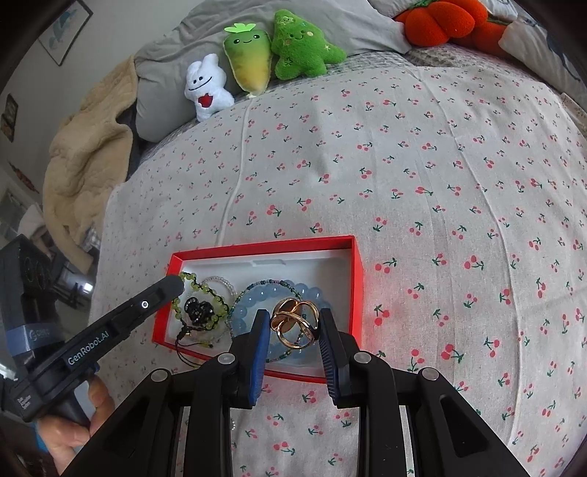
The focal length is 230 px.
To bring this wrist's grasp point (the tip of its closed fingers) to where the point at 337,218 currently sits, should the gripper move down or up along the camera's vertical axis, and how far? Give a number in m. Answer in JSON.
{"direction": "up", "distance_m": 0.073}

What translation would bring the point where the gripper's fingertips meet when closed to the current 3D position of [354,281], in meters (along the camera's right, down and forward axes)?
(0.035, -0.022, 0.001)

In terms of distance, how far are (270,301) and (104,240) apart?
2.233 ft

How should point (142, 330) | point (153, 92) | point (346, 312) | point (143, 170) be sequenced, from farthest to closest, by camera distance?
point (153, 92) → point (143, 170) → point (142, 330) → point (346, 312)

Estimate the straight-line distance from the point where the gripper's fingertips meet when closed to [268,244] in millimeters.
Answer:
63

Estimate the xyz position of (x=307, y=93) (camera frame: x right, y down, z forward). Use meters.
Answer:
(0.020, -0.251, 0.279)

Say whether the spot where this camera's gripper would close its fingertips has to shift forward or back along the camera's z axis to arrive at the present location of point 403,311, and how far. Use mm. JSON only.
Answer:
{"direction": "forward", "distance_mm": 28}

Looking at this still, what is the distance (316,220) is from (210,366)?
16.8cm

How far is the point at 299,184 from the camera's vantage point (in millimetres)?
242

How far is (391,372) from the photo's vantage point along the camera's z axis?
0.067m

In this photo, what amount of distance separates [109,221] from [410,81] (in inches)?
32.00

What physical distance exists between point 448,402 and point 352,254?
0.329 feet

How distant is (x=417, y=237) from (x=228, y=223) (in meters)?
0.209

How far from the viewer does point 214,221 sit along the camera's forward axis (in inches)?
11.03

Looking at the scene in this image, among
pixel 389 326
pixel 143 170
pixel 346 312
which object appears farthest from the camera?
pixel 143 170

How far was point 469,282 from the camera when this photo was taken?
141 mm

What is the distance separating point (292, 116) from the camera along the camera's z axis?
0.930 ft

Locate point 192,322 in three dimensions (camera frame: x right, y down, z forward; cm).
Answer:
(-8.7, 5.5, 17.4)

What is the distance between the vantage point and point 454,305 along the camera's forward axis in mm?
140

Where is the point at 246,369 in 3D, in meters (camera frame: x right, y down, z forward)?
(-0.018, 0.041, 0.075)

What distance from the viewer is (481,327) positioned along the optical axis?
12.2cm

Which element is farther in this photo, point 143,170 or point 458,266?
point 143,170

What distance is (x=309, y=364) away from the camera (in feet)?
0.432

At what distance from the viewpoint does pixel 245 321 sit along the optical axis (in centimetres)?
16.4

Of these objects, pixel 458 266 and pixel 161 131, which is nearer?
pixel 458 266

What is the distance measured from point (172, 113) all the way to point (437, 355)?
2.648 feet
